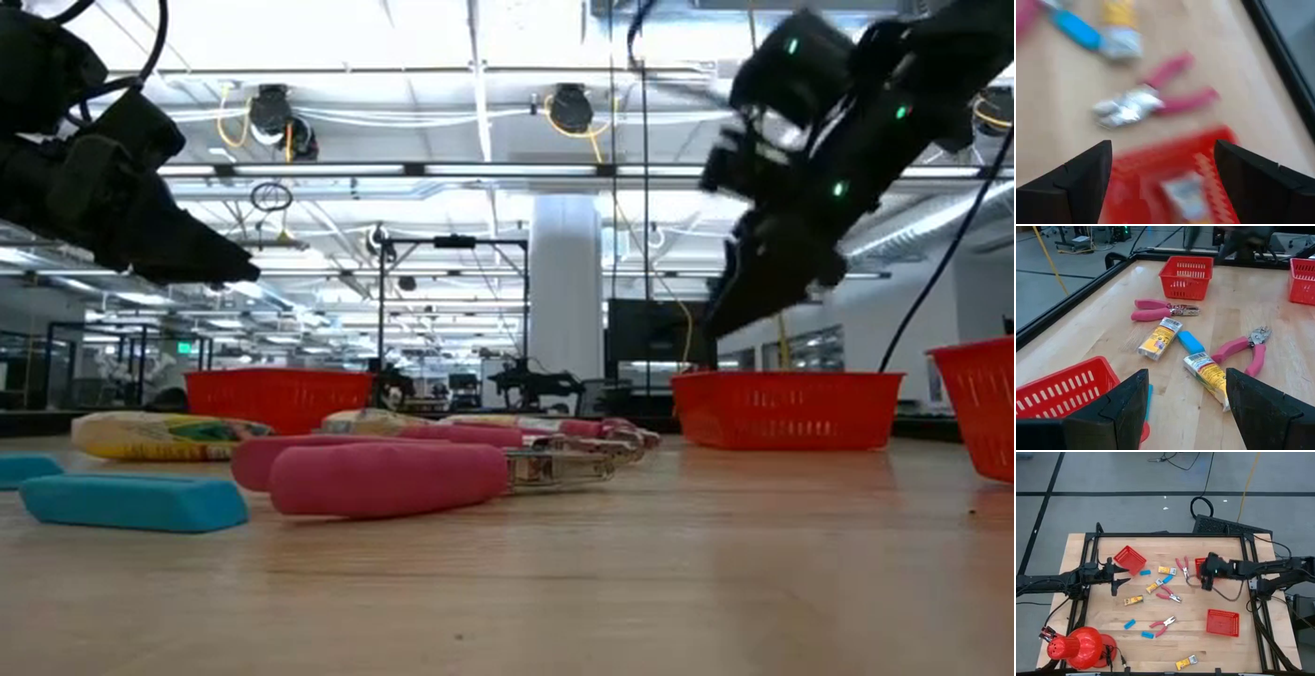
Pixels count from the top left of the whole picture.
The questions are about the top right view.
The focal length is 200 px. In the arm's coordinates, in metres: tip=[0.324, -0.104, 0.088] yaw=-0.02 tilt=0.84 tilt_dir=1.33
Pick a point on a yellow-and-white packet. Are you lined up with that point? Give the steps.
Yellow-and-white packet: pixel (1185, 191)
Spot straight below the gripper: (1131, 172)
Gap right in the picture ≈ 0.044 m
Gap up in the picture ≈ -0.015 m
Picture right, in the arm's axes = (cos(yaw), sin(yaw)) = (cos(-0.02), sin(-0.02)) = (1.000, -0.020)
Picture up, in the arm's axes = (-sin(yaw), cos(yaw)) = (0.020, 1.000)
Move = gap right × picture right + gap up × picture up = 0.044 × (1.000, -0.020) + (-0.015) × (0.020, 1.000) = (0.044, -0.016) m
New position = tip + move = (0.324, -0.104) + (0.044, -0.016) = (0.368, -0.120) m
Distance to move = √(0.044² + (-0.016)²) = 0.047 m
Lined up (within 0.02 m)? 0.047 ≥ 0.02, so no
